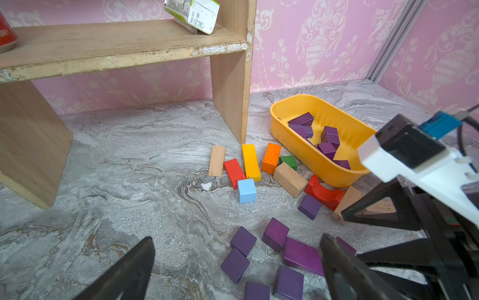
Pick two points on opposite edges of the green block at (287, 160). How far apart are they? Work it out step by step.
Physical span ≈ 3.9 cm
Opposite edges: (279, 158), (296, 163)
Span in pixels = √((296 − 279)² + (163 − 158)²) = 18 px
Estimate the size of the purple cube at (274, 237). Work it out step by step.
Physical span ≈ 3.6 cm
Opposite edges: (270, 246), (282, 224)
Span in pixels = √((282 − 270)² + (246 − 224)²) = 25 px
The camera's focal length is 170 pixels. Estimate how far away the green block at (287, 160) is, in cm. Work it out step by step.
Distance = focal length × physical span / span in pixels = 170 × 3.9 / 18 = 36.8 cm
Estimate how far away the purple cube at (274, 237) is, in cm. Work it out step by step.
Distance = focal length × physical span / span in pixels = 170 × 3.6 / 25 = 24.5 cm
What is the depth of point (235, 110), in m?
0.38
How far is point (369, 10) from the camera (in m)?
0.56
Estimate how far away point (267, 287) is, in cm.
20.8
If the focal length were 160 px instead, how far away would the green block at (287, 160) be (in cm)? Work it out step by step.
Distance = focal length × physical span / span in pixels = 160 × 3.9 / 18 = 34.7 cm
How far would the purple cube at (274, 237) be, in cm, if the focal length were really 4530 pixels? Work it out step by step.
Distance = focal length × physical span / span in pixels = 4530 × 3.6 / 25 = 652.3 cm
